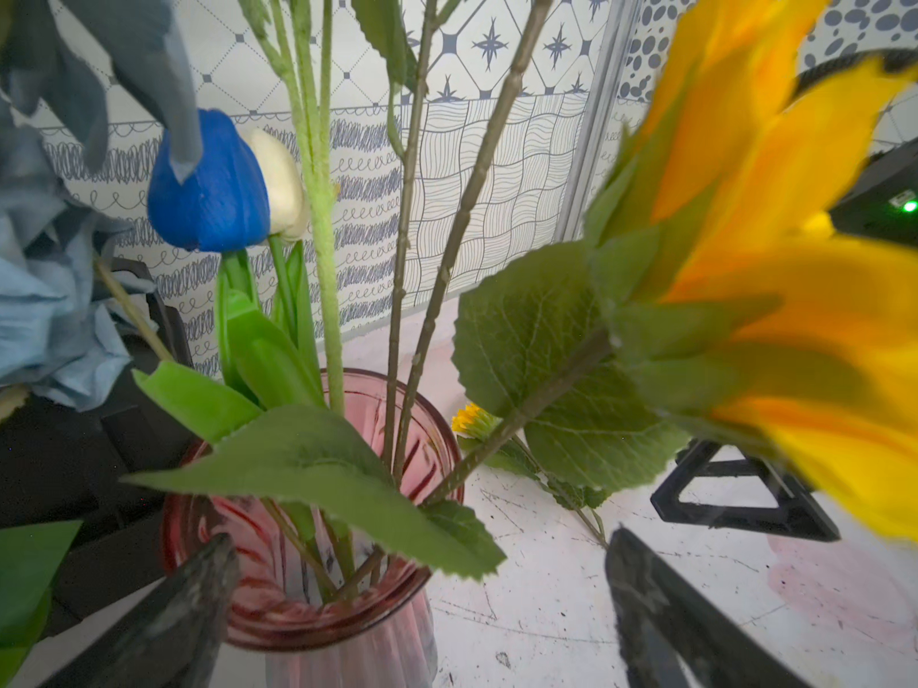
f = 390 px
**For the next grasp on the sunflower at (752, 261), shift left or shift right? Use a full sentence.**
Relative to my fingers, the sunflower at (752, 261) is on my right.

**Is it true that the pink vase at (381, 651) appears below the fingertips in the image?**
Yes.

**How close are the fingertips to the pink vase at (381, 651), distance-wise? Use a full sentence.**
The distance from the fingertips to the pink vase at (381, 651) is 10.2 centimetres.

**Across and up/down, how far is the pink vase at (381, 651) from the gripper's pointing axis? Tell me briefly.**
It's 1.7 centimetres to the left and 9.7 centimetres down.

